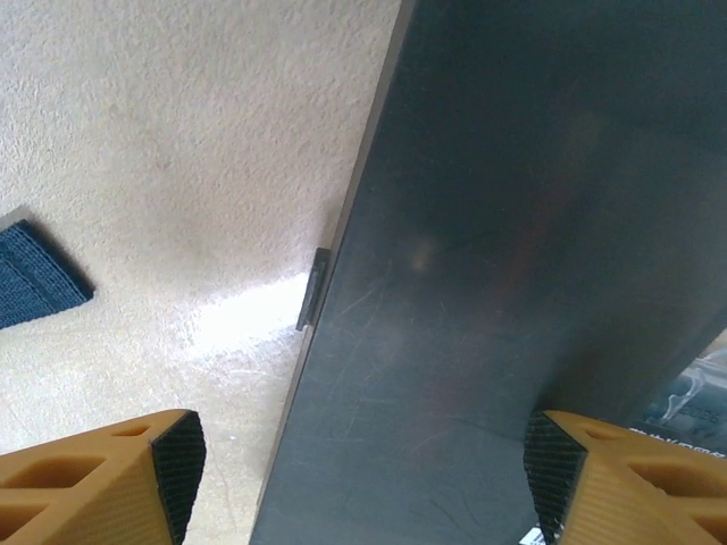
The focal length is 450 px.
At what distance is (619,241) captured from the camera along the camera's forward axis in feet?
0.260

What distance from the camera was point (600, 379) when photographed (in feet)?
0.308

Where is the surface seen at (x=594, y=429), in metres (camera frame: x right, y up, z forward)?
(0.042, -0.029, 0.080)

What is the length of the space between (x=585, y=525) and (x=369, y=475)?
5.9 centimetres

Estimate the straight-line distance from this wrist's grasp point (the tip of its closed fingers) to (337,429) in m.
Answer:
0.018

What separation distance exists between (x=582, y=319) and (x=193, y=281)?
8.6 cm

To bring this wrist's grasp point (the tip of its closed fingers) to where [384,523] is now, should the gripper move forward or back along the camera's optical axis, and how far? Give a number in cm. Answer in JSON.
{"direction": "forward", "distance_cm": 3.4}

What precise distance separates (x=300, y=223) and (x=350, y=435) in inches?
2.13

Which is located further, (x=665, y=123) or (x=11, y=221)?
(x=11, y=221)

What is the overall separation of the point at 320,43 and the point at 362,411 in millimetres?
79

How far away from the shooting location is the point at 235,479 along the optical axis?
148mm

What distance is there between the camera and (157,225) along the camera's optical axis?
0.098 m

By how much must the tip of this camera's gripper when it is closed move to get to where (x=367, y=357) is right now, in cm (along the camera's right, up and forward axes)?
(-0.1, 1.7, 0.4)

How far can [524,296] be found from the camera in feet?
0.283

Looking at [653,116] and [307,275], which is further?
[307,275]

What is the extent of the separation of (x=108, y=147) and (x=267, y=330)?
0.054m

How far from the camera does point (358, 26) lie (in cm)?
7.6

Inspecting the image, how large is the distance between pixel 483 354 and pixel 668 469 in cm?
3.6

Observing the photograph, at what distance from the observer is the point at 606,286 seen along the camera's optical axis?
84 millimetres

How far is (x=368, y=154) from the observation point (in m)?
0.076

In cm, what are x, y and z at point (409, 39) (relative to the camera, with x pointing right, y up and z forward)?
(0.7, 3.5, 6.7)

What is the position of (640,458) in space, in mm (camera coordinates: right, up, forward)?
(44, -30, 71)

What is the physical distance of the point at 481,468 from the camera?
111 mm

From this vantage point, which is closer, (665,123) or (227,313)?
(665,123)

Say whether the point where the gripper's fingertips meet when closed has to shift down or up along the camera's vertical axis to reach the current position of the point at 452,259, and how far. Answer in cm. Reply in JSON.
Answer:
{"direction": "up", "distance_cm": 3.8}
